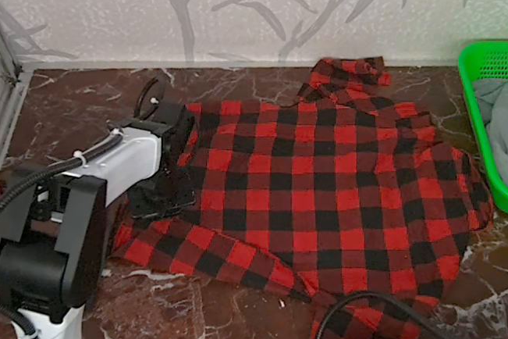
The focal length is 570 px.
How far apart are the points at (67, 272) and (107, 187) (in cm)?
8.7
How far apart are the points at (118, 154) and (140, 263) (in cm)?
35.0
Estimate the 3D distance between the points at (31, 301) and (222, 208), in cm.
47.7
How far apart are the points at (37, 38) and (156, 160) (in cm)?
64.0
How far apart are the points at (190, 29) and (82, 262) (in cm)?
75.9
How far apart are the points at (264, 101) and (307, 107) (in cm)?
9.0
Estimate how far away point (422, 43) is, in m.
1.262
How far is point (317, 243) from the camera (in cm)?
97.8
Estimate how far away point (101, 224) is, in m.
0.570
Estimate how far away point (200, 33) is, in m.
1.231
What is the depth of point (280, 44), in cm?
125.0
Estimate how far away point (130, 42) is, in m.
1.247
